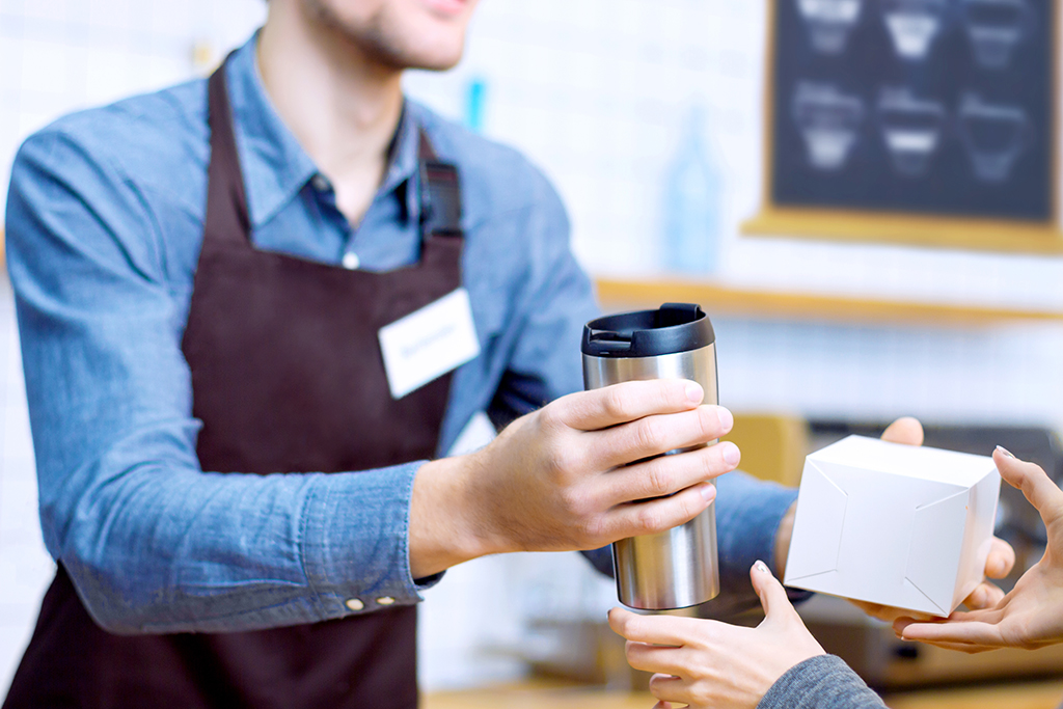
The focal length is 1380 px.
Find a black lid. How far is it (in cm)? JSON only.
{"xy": [649, 331], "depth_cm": 76.3}
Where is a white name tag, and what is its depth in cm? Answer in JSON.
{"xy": [429, 343], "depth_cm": 121.4}
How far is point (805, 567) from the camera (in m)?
0.86
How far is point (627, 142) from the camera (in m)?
2.10
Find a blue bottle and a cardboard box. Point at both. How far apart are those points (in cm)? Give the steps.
Blue bottle: at (691, 205), depth: about 209.1 cm
Cardboard box: at (894, 523), depth: about 82.8 cm
Difference across the image: about 33.1 cm
Depth difference = 209.1 - 82.8 = 126.3 cm
Distance = sqrt(difference across the image^2 + depth difference^2) = sqrt(33.1^2 + 126.3^2) = 130.6 cm
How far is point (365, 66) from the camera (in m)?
1.22
